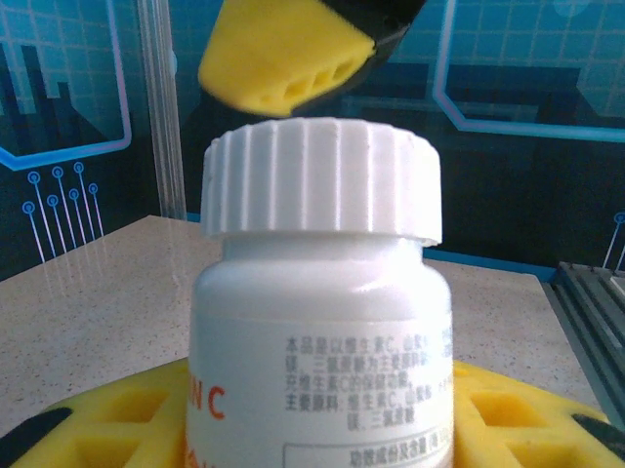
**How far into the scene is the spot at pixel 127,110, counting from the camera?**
Maybe 0.671 m.

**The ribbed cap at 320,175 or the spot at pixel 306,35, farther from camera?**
The spot at pixel 306,35 sits farther back.

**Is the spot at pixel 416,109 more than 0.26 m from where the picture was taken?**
Yes

